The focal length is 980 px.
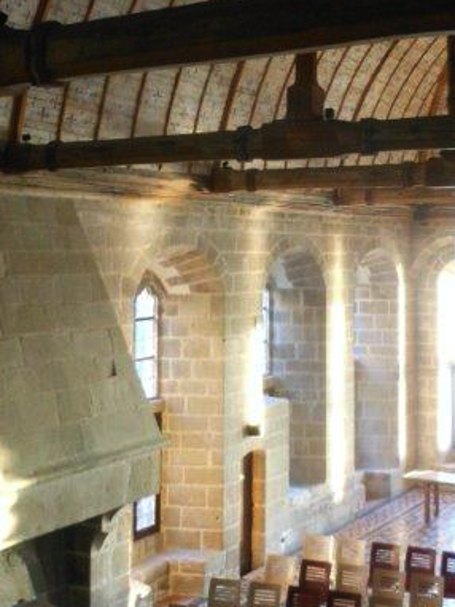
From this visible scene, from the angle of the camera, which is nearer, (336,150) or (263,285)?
(336,150)

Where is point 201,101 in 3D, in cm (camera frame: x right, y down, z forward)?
(-35, -260, 1248)

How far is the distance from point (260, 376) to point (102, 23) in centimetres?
1027

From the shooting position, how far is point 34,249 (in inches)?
436

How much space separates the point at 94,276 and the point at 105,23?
6.18 m

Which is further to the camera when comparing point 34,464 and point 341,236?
point 341,236

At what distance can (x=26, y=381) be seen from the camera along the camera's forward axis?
410 inches

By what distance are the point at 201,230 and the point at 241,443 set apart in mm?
3408

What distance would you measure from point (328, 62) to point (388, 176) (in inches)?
117

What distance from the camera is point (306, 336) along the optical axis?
18.0 metres

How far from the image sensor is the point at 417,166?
11194mm

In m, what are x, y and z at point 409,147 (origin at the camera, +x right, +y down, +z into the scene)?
(1.62, -1.38, 8.54)

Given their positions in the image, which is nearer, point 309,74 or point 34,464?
point 309,74

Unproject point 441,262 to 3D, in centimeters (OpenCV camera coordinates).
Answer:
(458, -87, 2076)

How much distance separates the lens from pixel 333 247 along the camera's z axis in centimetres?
1798

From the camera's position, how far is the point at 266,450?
16.1 meters

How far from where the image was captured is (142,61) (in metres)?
5.88

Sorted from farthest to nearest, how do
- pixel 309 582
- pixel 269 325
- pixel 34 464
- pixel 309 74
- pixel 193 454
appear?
1. pixel 269 325
2. pixel 193 454
3. pixel 309 582
4. pixel 34 464
5. pixel 309 74

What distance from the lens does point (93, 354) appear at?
1146cm

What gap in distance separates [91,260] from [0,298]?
1707 millimetres

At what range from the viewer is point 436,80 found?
1799 centimetres

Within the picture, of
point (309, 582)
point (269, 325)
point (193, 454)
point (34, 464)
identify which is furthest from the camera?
point (269, 325)

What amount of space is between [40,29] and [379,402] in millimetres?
15467
